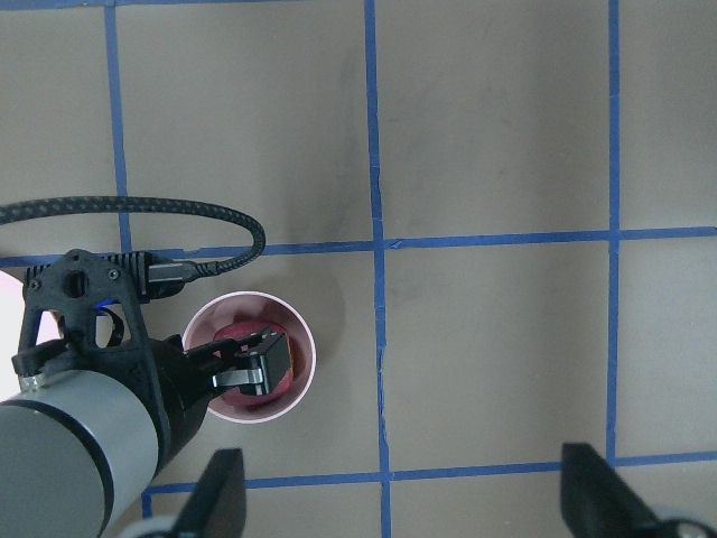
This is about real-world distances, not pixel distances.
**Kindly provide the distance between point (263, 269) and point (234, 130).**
Straight line: 13.5 centimeters.

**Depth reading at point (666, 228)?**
Estimated at 51.8 centimeters.

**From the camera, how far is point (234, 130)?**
Looks like 49.4 centimeters.

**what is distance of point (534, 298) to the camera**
Maybe 52.0 centimeters.

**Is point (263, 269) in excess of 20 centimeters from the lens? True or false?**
True.

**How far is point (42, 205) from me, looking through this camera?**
26.5 centimeters, roughly.

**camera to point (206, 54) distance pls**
About 48.6 centimeters from the camera.

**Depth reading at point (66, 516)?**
About 19.0 centimeters.

